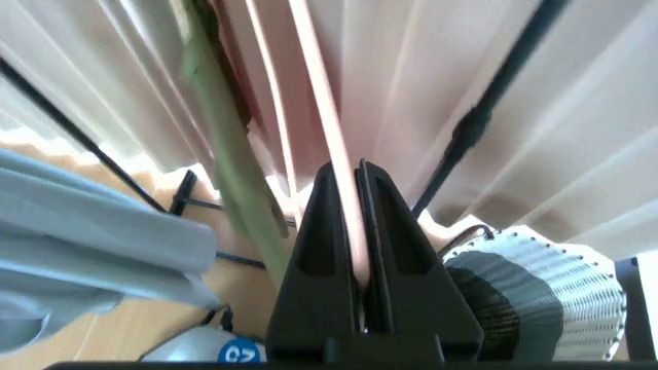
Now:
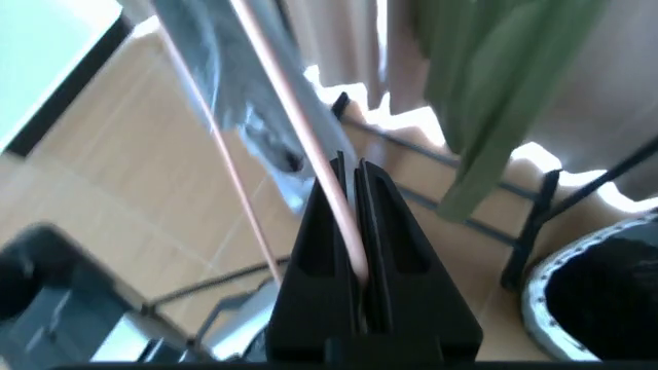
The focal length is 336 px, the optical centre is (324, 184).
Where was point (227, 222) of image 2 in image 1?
[77, 350]
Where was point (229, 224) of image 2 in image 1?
[80, 352]
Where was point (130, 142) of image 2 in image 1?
out of view
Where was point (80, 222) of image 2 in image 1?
out of view
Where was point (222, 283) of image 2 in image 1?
out of view
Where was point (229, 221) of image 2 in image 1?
[79, 348]
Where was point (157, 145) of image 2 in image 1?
out of view
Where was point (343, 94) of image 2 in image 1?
[190, 177]
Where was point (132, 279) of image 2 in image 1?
out of view
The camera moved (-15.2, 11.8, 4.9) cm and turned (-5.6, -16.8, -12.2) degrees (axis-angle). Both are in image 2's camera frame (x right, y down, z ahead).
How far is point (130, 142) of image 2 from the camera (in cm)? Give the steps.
Same point in image 1: out of view, so can't triangulate
Estimated depth: about 128.4 cm
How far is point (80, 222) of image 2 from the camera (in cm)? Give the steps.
Same point in image 1: out of view, so can't triangulate
Estimated depth: about 123.9 cm
